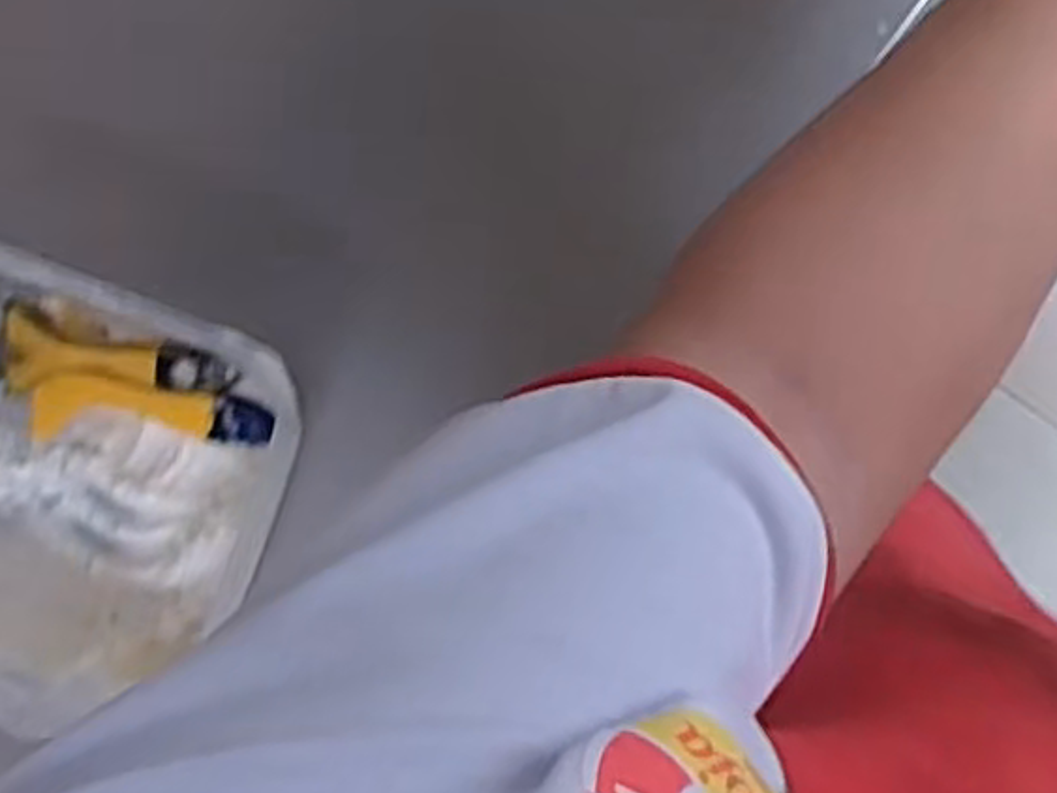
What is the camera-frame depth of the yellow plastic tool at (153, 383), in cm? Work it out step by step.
Edge pixels: (0, 357), (273, 436)
Real size parallel to the image plane ≈ 13.8 cm
Size in the image = √((273 - 0)² + (436 - 357)²) = 284 px
Focal length ≈ 1270 px
Distance from the camera = focal length × real size / size in the image = 1270 × 13.8 / 284 = 61.7 cm
